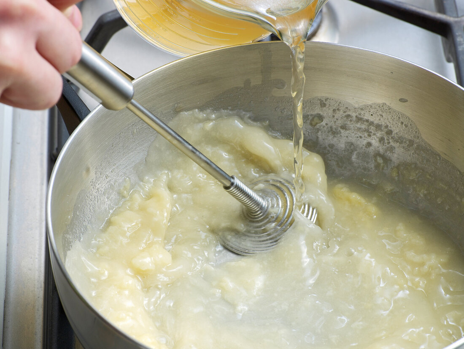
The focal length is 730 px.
Looking through the camera, the whisk is about 43 cm away.
From the lens, the surface at (352, 238) is about 46 cm away.
The distance from the camera to the surface at (41, 181) is 46 cm.
The estimated depth of the surface at (460, 142) from the camera is 43 cm.
